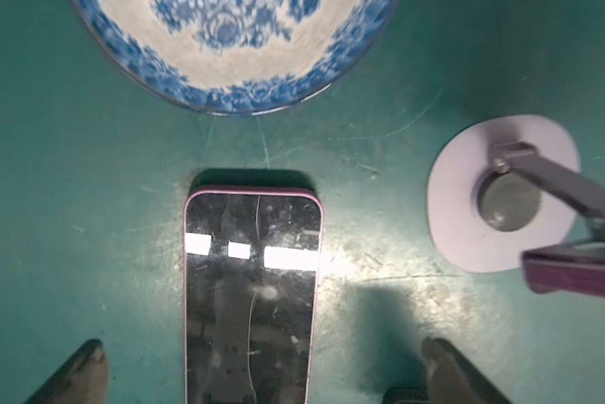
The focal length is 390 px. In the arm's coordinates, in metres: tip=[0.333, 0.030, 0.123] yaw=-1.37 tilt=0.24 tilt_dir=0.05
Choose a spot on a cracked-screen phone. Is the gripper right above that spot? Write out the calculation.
Cracked-screen phone: at (253, 232)
Spot straight below the gripper: (257, 198)
Gap right in the image: about -0.001 m
Gap up in the image: about -0.017 m
Image right, in the arm's axes = (cos(yaw), sin(yaw)) = (cos(-1.37), sin(-1.37)) = (0.199, -0.980)
Image up, in the arm's axes = (-sin(yaw), cos(yaw)) = (0.980, 0.199)
Move = gap right * image right + gap up * image up = -0.001 * (0.199, -0.980) + (-0.017) * (0.980, 0.199) = (-0.017, -0.002) m
Goal = tip + move = (0.333, 0.030) + (-0.017, -0.002) = (0.316, 0.028) m
Distance to move = sqrt((-0.017)^2 + (-0.002)^2) = 0.017 m
Lined up (within 0.02 m)? 0.017 < 0.02, so yes
